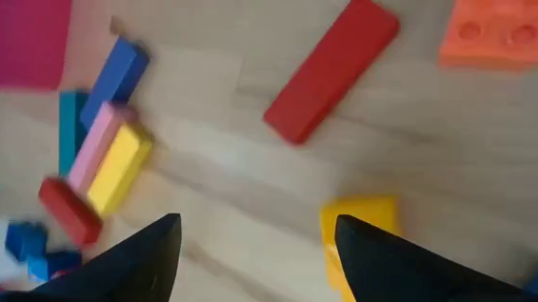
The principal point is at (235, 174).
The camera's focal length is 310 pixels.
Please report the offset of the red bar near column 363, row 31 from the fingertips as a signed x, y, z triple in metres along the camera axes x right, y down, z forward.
(0.051, -0.087, 0.037)
